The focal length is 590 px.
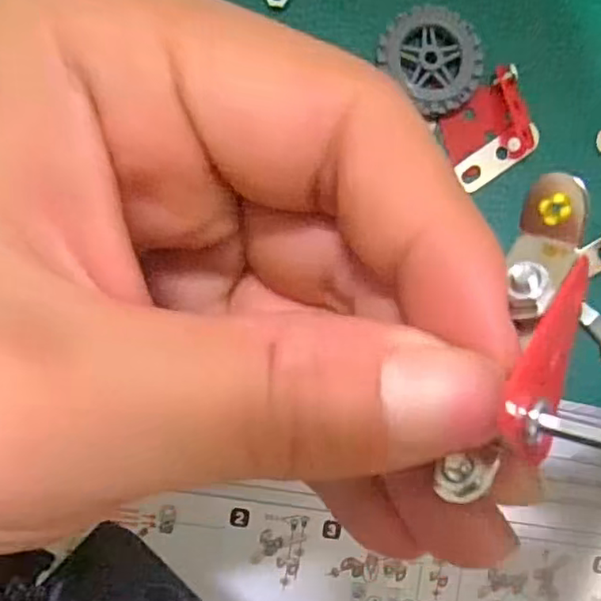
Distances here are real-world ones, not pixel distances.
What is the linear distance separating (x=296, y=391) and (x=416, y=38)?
0.547 feet

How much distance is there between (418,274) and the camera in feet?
0.275

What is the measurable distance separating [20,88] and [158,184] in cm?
1.8

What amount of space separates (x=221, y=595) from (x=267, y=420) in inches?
5.40

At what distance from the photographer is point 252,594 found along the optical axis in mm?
182

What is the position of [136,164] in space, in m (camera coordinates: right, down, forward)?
(-0.021, -0.017, 0.088)

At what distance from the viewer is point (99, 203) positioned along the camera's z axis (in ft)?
0.283

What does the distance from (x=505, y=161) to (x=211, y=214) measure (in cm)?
13.9

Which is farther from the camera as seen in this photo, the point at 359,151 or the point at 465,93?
the point at 465,93

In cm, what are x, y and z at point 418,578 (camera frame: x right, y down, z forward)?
(3.9, 9.3, 18.2)

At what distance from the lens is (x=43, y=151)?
0.275 feet

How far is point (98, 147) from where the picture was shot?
0.086m

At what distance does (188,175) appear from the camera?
0.091 meters

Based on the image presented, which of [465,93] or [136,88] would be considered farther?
[465,93]

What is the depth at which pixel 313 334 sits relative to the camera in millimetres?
78

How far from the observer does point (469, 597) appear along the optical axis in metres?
0.180

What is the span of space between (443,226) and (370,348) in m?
0.020

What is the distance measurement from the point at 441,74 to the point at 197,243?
13.8 centimetres

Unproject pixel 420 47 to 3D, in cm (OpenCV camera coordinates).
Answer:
(4.0, -7.9, 20.7)

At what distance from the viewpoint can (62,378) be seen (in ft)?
0.221
